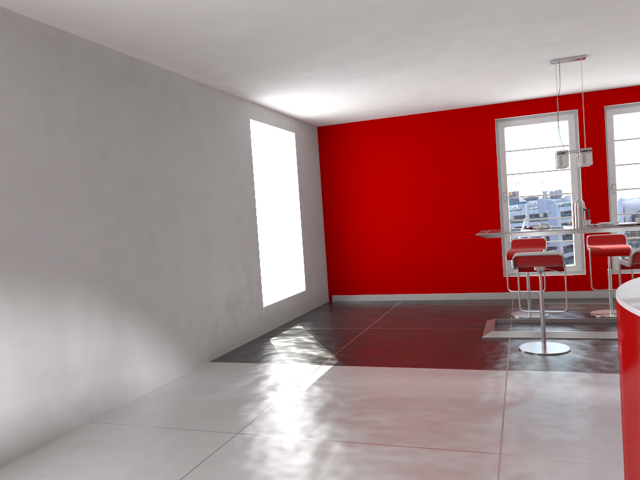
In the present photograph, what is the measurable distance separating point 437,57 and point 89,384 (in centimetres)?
385

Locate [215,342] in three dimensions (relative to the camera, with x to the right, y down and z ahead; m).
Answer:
(-0.99, 0.97, 5.22)

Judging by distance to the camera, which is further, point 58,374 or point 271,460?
point 58,374

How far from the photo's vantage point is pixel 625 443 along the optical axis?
6.80ft

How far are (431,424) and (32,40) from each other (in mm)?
3349

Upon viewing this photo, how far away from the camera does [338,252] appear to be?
820cm

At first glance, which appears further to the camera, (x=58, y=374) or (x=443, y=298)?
(x=443, y=298)

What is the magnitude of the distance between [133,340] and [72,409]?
2.31ft

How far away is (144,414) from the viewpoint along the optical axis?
377 centimetres

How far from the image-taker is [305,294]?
741cm

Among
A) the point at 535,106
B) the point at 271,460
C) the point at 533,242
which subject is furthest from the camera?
the point at 535,106

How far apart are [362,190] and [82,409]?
521 cm

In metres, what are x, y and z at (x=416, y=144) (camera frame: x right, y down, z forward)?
(1.34, -1.33, 7.71)

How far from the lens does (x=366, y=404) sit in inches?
145

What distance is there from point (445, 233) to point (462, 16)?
409 cm

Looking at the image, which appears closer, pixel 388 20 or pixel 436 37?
pixel 388 20

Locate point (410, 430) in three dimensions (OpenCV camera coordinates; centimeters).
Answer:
(52, 110, 319)

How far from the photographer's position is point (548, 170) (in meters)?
7.27

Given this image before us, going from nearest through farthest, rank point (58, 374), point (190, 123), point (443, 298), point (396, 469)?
point (396, 469) → point (58, 374) → point (190, 123) → point (443, 298)

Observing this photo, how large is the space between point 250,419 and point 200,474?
75 centimetres

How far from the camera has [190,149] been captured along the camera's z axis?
5.00 metres

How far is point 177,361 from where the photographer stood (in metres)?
4.65

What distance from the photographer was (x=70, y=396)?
11.6 ft
